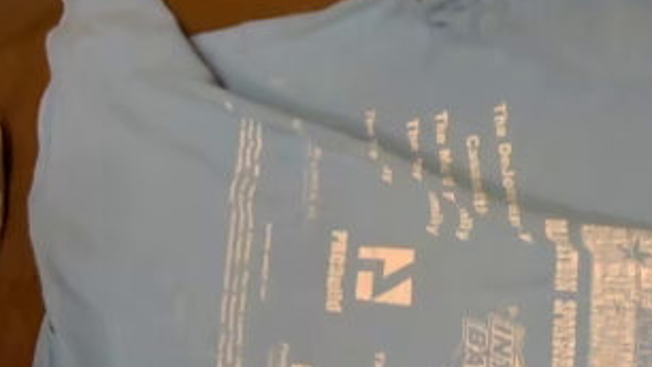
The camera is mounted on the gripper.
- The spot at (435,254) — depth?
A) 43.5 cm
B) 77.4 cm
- A
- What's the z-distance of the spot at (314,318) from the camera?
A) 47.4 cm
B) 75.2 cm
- A
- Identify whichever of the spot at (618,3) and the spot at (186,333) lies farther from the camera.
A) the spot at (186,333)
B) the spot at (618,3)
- A
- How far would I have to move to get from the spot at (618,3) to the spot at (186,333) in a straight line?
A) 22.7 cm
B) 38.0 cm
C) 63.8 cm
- B
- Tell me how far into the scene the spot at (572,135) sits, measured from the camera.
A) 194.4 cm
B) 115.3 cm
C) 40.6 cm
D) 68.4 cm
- C
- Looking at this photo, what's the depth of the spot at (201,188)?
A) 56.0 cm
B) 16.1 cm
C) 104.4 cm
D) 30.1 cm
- A
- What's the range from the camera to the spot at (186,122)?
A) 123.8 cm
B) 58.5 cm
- B
